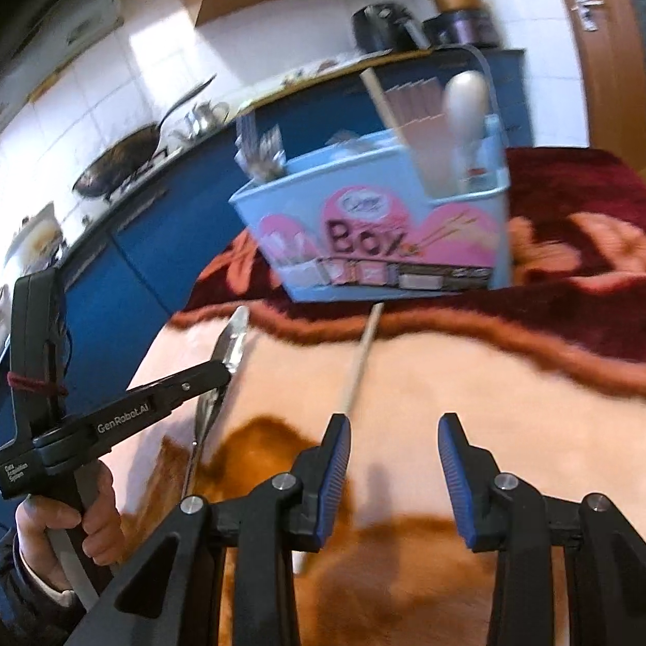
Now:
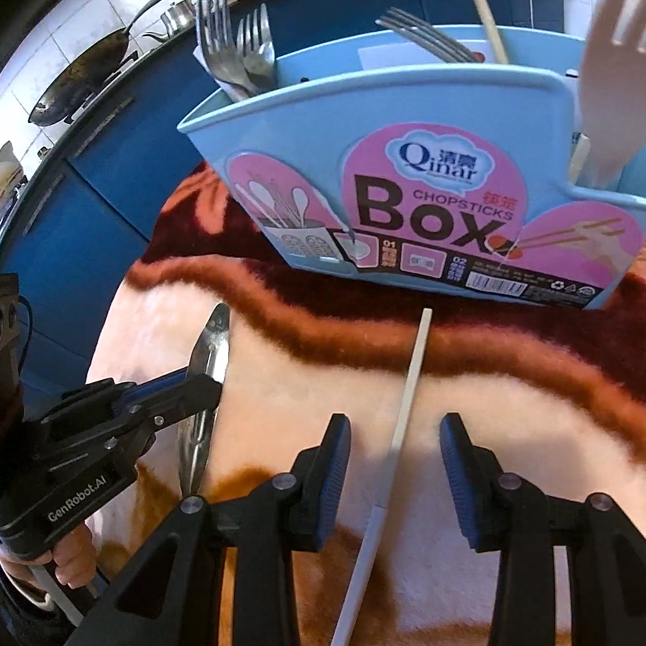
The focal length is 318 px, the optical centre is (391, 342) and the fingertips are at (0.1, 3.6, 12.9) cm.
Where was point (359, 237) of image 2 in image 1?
[335, 261]
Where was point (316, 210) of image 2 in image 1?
[309, 247]
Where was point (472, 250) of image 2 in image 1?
[396, 256]
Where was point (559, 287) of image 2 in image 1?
[462, 274]
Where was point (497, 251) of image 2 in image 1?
[411, 253]
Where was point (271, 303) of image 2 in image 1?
[281, 320]
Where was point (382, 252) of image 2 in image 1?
[349, 271]
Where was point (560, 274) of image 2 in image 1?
[456, 263]
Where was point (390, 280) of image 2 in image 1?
[357, 294]
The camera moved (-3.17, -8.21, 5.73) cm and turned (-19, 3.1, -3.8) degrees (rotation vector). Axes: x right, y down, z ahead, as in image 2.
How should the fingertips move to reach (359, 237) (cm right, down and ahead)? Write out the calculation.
Match in image 1: (335, 261)
Lens distortion: small
Without the rotation = (335, 261) rotated by (19, -3.1, 3.8) degrees = (317, 126)
Disparity in y = 126 − 237 = -111 px
Pixels from centre = 126 − 342 = -216 px
Depth = (focal length × move down − pixels from centre × move ahead) / disparity = (318 × (-8.21) − (-216) × 5.73) / (-111) = (-2610.78 − (-1237.68)) / (-111) = -1373.1 / (-111) = 12.4 cm
Right of the camera ≈ -1.3 cm
Down from the camera ≈ -4.2 cm
From the fingertips = (right, down, depth) − fingertips = (-1.3, -4.2, 12.4) − (0.1, 3.6, 12.9) = (-1.4, -7.8, -0.5) cm
Is that point where the fingertips would close? no
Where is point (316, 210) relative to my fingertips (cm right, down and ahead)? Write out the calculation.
Match in image 1: (309, 247)
Lens distortion: small
Without the rotation = (309, 247) rotated by (19, -3.1, 3.8) degrees = (285, 104)
Disparity in y = 104 − 210 = -106 px
Pixels from centre = 104 − 342 = -238 px
Depth = (focal length × move down − pixels from centre × move ahead) / disparity = (318 × (-8.21) − (-238) × 5.73) / (-106) = (-2610.78 − (-1363.74)) / (-106) = -1247.04 / (-106) = 11.8 cm
Right of the camera ≈ -3.1 cm
Down from the camera ≈ -5.3 cm
From the fingertips = (right, down, depth) − fingertips = (-3.1, -5.3, 11.8) − (0.1, 3.6, 12.9) = (-3.2, -8.9, -1.1) cm
Is that point where the fingertips would close? no
